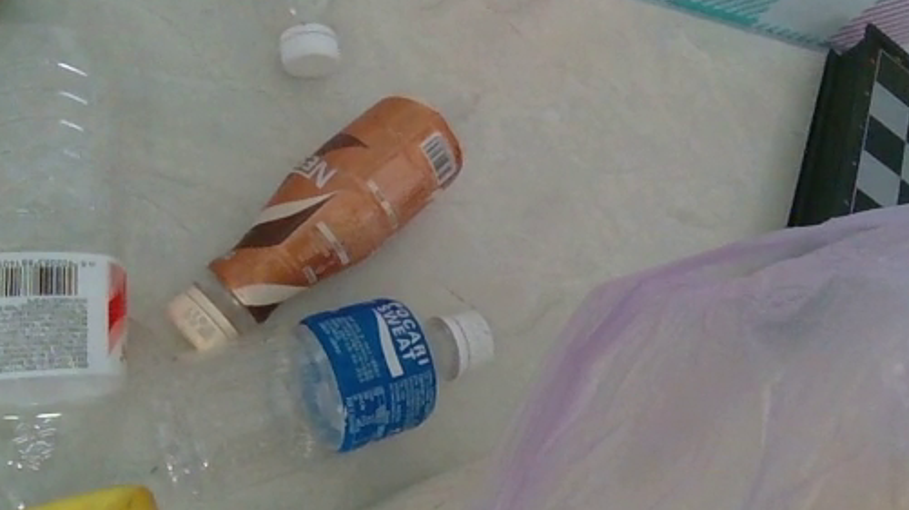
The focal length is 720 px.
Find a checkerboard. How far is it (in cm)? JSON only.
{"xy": [897, 138], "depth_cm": 56.5}
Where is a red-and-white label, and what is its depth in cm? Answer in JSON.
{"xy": [35, 314], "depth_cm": 26.5}
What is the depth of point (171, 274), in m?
0.349
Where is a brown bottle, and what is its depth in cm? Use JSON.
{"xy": [381, 169], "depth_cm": 34.6}
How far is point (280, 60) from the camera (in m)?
0.413
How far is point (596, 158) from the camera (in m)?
0.485
